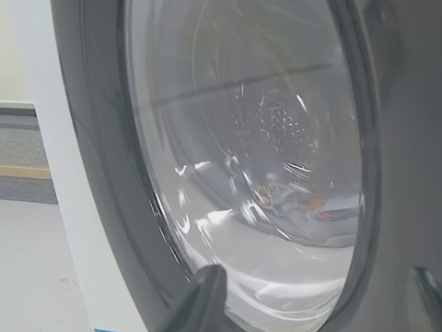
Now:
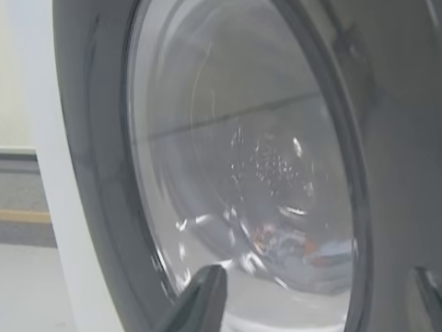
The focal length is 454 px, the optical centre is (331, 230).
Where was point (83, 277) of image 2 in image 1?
[80, 228]
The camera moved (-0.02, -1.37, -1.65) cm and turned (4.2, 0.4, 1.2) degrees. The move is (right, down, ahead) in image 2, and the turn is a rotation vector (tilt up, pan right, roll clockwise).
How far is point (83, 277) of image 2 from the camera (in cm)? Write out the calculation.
In image 1: (80, 228)
Lens distortion: small
Corrected for the turn = (80, 228) rotated by (-4.2, -0.4, -1.2) degrees = (75, 267)
Disparity in y = 267 - 277 = -10 px
Pixels from centre = 267 - 230 = 37 px
Depth = (focal length · move down - pixels from centre · move ahead) / disparity = (454 · (-1.37) - 37 · (-1.65)) / (-10) = (-621.98 - (-61.05)) / (-10) = -560.93 / (-10) = 56.1 cm
